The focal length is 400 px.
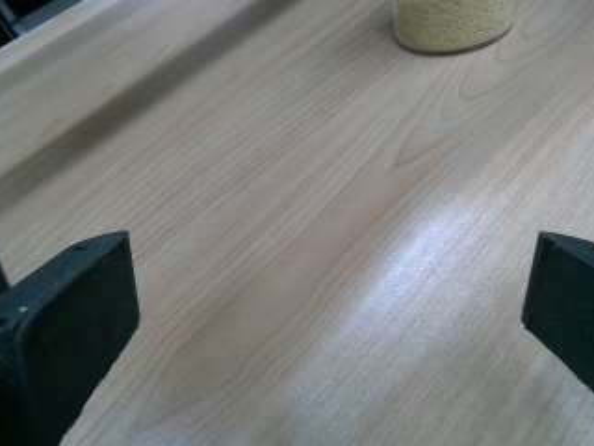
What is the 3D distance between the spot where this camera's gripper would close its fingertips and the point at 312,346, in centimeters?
3.1

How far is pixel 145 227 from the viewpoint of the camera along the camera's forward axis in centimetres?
17.2

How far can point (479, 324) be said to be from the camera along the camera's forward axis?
11.3 cm

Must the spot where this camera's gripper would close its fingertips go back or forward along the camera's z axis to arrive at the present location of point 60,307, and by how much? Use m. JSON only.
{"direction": "back", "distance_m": 0.047}

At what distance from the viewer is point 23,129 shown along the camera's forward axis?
0.267 meters

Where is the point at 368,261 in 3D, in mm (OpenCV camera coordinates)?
(24, 13, 134)

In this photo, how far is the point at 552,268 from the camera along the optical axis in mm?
82

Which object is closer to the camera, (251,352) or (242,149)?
(251,352)

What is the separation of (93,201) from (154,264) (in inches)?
2.50

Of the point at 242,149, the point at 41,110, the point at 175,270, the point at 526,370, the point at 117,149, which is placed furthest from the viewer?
the point at 41,110

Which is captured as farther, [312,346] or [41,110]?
[41,110]

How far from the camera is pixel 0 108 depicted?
0.300 metres

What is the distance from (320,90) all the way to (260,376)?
14.2 cm

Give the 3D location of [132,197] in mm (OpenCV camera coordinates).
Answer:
(-77, -12, 187)

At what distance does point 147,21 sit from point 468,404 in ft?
1.184

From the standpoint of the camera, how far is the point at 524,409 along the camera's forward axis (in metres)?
0.097

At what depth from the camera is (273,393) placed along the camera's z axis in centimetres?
11.4

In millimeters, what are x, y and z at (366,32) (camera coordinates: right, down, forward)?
(39, -107, 227)

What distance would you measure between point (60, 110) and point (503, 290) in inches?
11.23

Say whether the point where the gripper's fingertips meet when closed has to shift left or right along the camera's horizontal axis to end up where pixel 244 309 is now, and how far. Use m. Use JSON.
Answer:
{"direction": "left", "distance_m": 0.025}

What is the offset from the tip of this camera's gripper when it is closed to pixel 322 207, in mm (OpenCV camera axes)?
(2, -13, 41)

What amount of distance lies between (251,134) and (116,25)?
24.7cm

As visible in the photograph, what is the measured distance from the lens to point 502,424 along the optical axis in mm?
97

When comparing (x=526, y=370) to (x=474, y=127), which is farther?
(x=474, y=127)

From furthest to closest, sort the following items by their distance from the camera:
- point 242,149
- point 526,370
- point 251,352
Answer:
point 242,149 → point 251,352 → point 526,370

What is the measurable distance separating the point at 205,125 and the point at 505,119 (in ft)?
0.460

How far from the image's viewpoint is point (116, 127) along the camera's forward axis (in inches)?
9.21
